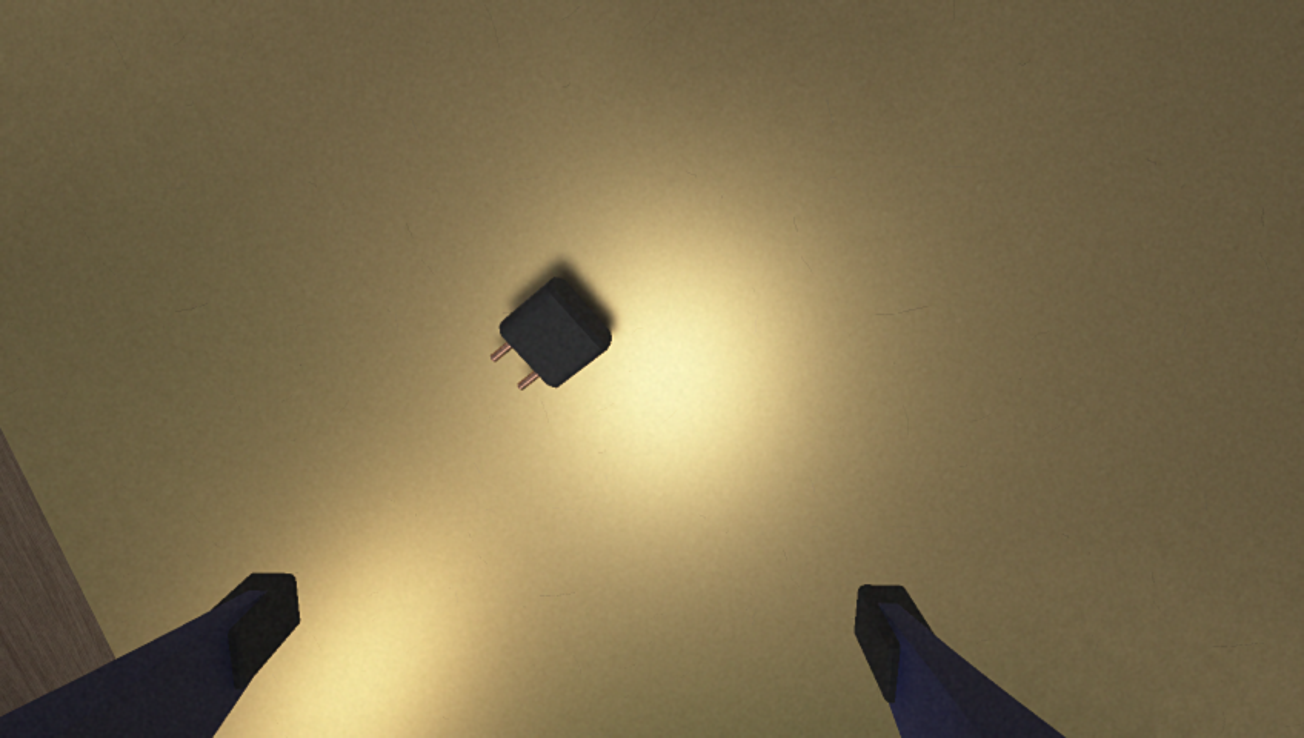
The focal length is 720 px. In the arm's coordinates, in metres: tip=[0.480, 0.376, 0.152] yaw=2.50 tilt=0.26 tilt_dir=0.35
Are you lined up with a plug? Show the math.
Plug: pixel (554, 334)
Spot straight below the gripper: (701, 249)
Gap right in the picture ~ -0.064 m
Gap up in the picture ~ -0.038 m
Picture right, in the arm's axes = (cos(yaw), sin(yaw)) = (cos(2.50), sin(2.50)) = (-0.801, 0.598)
Picture up, in the arm's axes = (-sin(yaw), cos(yaw)) = (-0.598, -0.801)
Move = gap right * picture right + gap up * picture up = -0.064 * (-0.801, 0.598) + (-0.038) * (-0.598, -0.801) = (0.074, -0.008) m
Goal = tip + move = (0.480, 0.376) + (0.074, -0.008) = (0.554, 0.368) m
Length of the move = sqrt(0.074**2 + (-0.008)**2) = 0.074 m
Lined up (within 0.02 m)? 0.074 >= 0.02, so no
